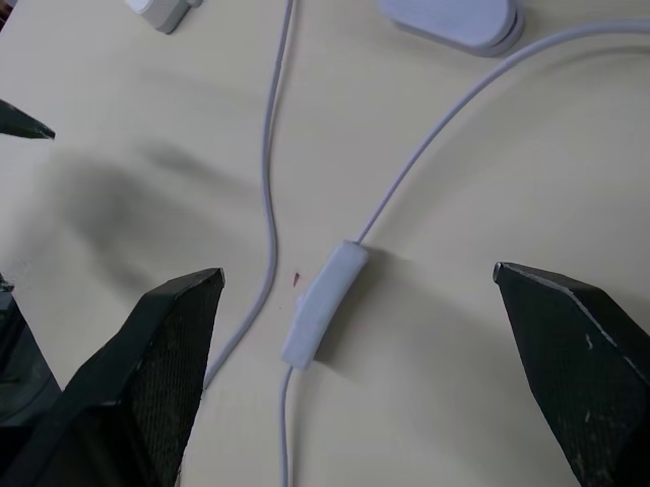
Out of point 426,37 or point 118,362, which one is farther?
point 426,37

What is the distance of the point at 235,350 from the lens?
208 mm

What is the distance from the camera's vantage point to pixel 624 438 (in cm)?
6.0

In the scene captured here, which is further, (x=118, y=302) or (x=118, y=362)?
(x=118, y=302)

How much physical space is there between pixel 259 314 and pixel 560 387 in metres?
0.153

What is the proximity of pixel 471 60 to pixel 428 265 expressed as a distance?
0.308ft

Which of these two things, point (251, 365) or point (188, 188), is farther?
point (188, 188)

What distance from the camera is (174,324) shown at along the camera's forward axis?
7.2 cm

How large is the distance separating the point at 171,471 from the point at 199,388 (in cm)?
1.8

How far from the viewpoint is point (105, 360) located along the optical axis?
0.199 feet

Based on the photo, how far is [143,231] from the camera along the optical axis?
27.6 centimetres

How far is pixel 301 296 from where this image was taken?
0.179m

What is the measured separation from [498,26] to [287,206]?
0.410 feet

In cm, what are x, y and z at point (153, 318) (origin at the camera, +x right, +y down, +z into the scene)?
(-2.8, 1.3, 6.9)

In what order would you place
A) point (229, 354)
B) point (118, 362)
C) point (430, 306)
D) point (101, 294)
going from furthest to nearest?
point (101, 294) → point (229, 354) → point (430, 306) → point (118, 362)

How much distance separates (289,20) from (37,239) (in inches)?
11.34

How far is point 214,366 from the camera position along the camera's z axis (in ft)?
0.690

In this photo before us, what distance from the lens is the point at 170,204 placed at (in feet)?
0.885

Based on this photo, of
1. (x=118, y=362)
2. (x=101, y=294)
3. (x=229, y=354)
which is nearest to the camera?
(x=118, y=362)

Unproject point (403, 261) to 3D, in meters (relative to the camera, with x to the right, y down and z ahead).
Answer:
(0.036, 0.008, 0.171)

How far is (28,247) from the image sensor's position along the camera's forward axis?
0.358 m

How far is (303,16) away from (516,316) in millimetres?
232

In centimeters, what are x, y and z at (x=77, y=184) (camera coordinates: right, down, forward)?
(-20.7, -5.0, 34.3)
